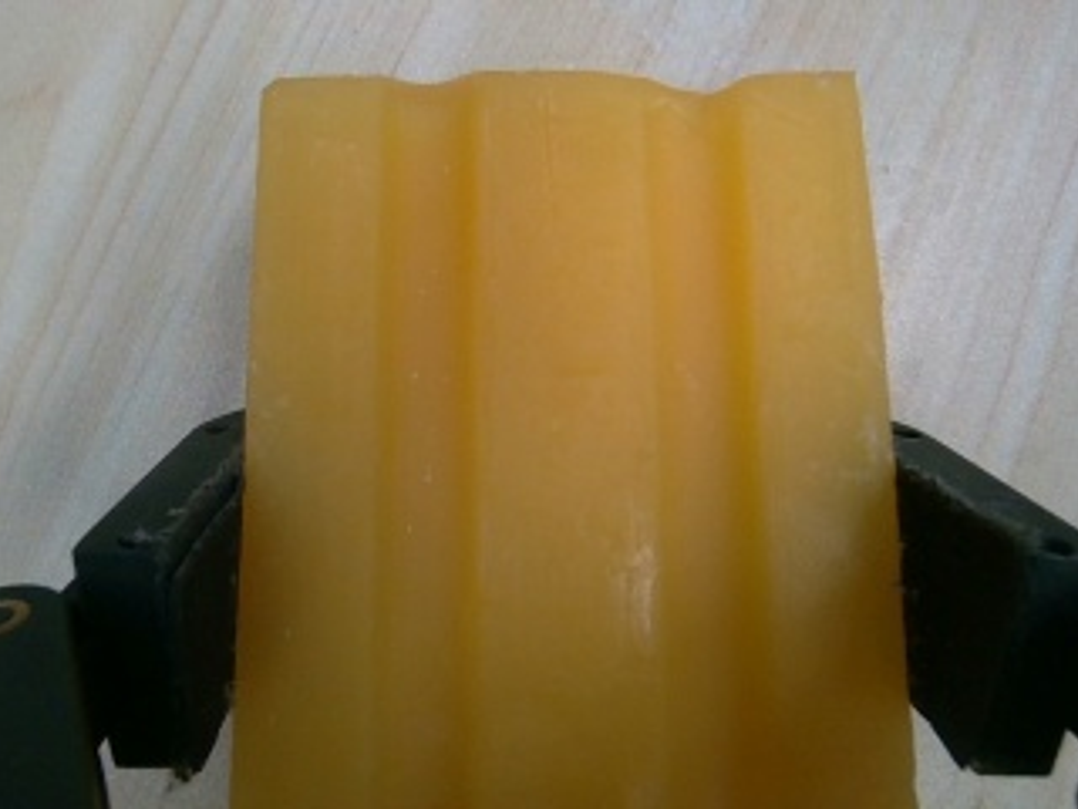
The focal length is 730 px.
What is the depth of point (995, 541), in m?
0.066
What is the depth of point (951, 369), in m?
0.111
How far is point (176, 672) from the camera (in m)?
0.065
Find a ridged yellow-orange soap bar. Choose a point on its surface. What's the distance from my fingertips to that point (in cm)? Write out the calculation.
Where the fingertips would meet: pixel (551, 446), depth ~ 11.2 cm
Ridged yellow-orange soap bar: pixel (564, 419), depth ~ 8.1 cm
Ahead = object depth - fingertip depth = 8.1 - 11.2 = -3.1 cm
Right of the fingertips ~ -0.2 cm
Down from the fingertips ~ -0.5 cm
Distance = sqrt(ahead**2 + right**2 + down**2) = sqrt((-3.1)**2 + (-0.2)**2 + (-0.5)**2) = 3.1 cm
